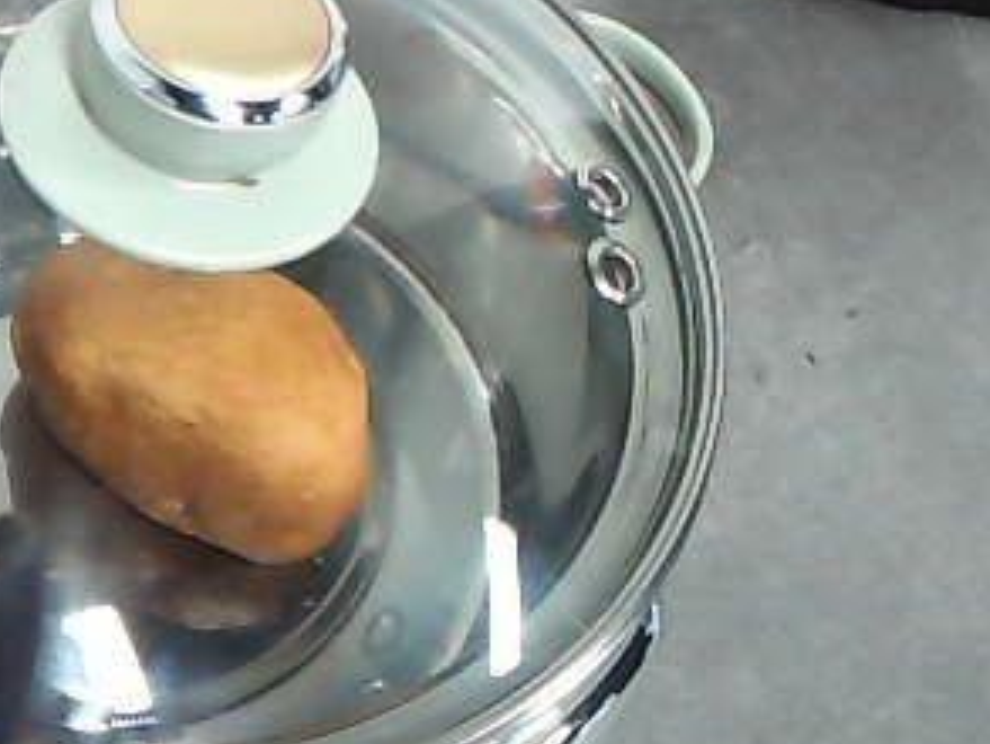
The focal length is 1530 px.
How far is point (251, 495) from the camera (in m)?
0.343
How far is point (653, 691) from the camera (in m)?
0.441
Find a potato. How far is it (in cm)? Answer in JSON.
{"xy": [204, 397], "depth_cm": 33.5}
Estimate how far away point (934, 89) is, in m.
0.671
